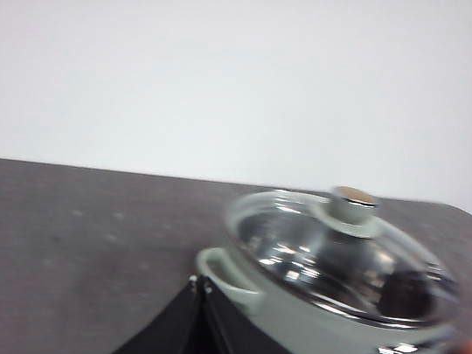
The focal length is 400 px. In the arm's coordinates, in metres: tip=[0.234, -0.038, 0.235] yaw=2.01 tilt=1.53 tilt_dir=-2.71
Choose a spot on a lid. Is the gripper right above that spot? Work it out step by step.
Lid: pixel (371, 257)
Going straight down, the gripper lands: below the picture
Error right in the picture ≈ 0.234 m
Error up in the picture ≈ 0.308 m
Picture right, in the arm's axes = (cos(yaw), sin(yaw)) = (cos(2.01), sin(2.01)) = (-0.425, 0.905)
Picture up, in the arm's axes = (-sin(yaw), cos(yaw)) = (-0.905, -0.425)
Move = error right × picture right + error up × picture up = 0.234 × (-0.425, 0.905) + 0.308 × (-0.905, -0.425) = (-0.378, 0.081) m
Target = tip + move = (0.234, -0.038) + (-0.378, 0.081) = (-0.144, 0.043) m
Distance to move = √((-0.378)² + 0.081²) = 0.387 m
Lined up (within 0.02 m)? 0.387 ≥ 0.02, so no
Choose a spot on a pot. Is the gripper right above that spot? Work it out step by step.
Pot: pixel (321, 273)
Going straight down, the gripper lands: below the picture
Error right in the picture ≈ 0.190 m
Error up in the picture ≈ 0.323 m
Picture right, in the arm's axes = (cos(yaw), sin(yaw)) = (cos(2.01), sin(2.01)) = (-0.425, 0.905)
Picture up, in the arm's axes = (-sin(yaw), cos(yaw)) = (-0.905, -0.425)
Move = error right × picture right + error up × picture up = 0.190 × (-0.425, 0.905) + 0.323 × (-0.905, -0.425) = (-0.373, 0.035) m
Target = tip + move = (0.234, -0.038) + (-0.373, 0.035) = (-0.139, -0.003) m
Distance to move = √((-0.373)² + 0.035²) = 0.375 m
Lined up (within 0.02 m)? 0.375 ≥ 0.02, so no
